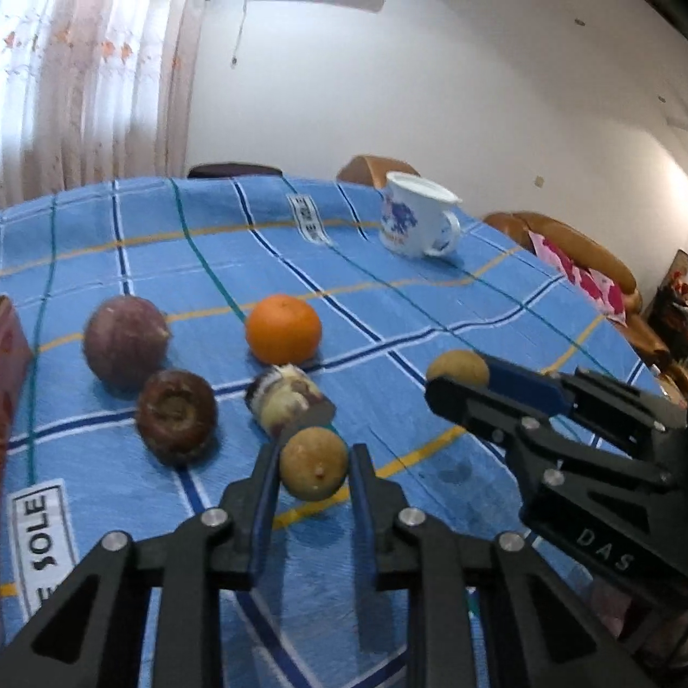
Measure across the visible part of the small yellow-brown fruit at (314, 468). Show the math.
Physical size ~ 2.8 cm
Edges: (314, 426), (314, 502)
Apparent size = 502 - 426 = 76 px
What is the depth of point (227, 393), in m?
0.179
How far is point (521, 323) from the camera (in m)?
0.313
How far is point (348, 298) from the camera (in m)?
0.278
